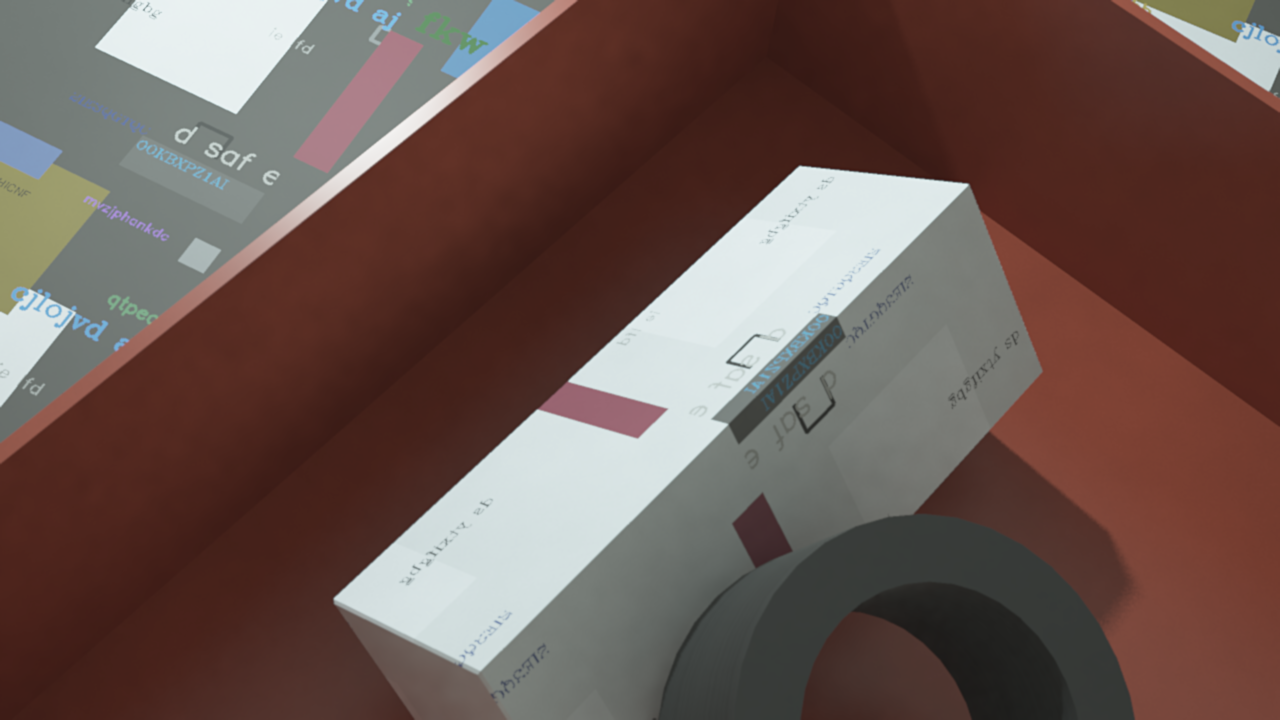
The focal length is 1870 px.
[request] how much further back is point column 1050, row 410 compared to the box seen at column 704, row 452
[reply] 4.9 inches
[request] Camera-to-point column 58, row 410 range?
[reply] 17.3 inches
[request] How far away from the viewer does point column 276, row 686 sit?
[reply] 20.9 inches
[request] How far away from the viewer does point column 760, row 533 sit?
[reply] 19.3 inches
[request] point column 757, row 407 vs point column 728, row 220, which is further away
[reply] point column 728, row 220
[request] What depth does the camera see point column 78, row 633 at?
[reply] 20.5 inches
